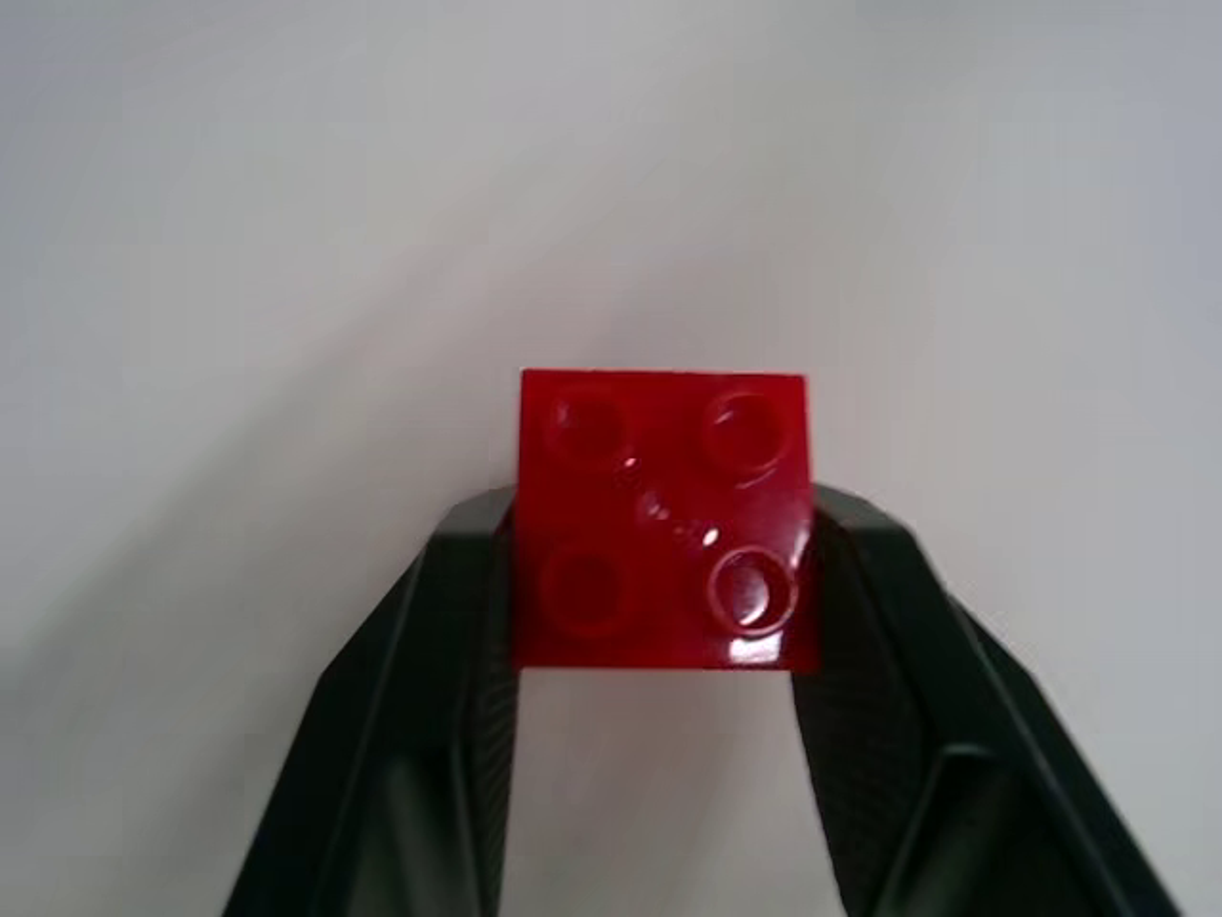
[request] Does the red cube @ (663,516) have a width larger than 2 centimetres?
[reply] yep
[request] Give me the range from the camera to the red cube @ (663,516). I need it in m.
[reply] Depth: 0.079 metres.
